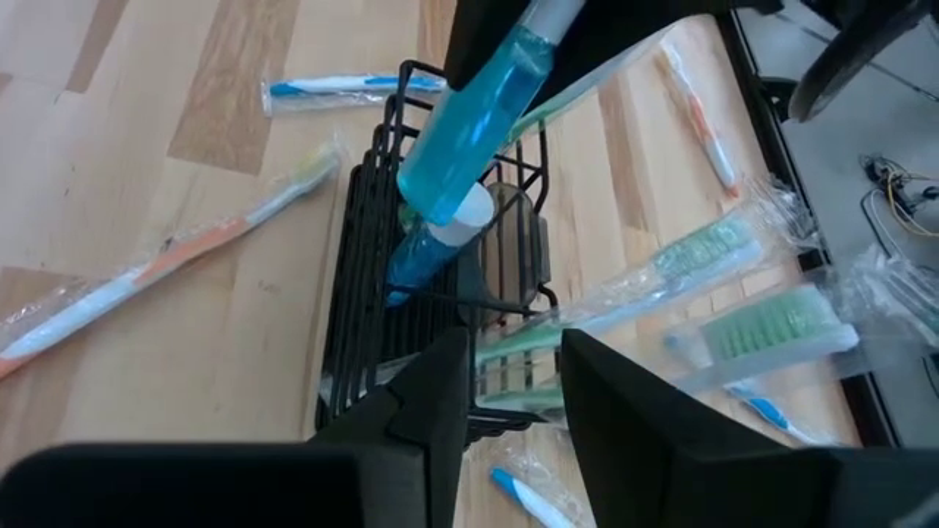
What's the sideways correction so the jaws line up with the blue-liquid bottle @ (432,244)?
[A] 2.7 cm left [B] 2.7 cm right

[A]

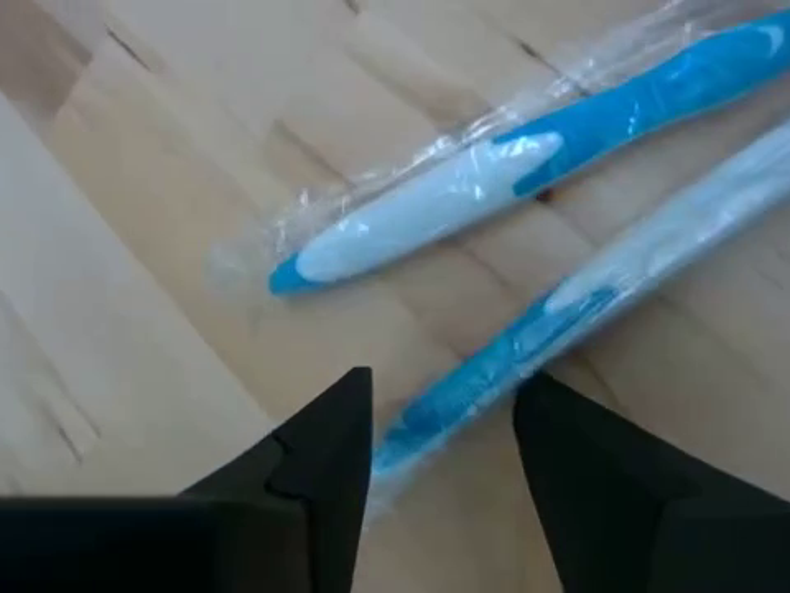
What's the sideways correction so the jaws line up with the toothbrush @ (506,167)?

1.1 cm right.

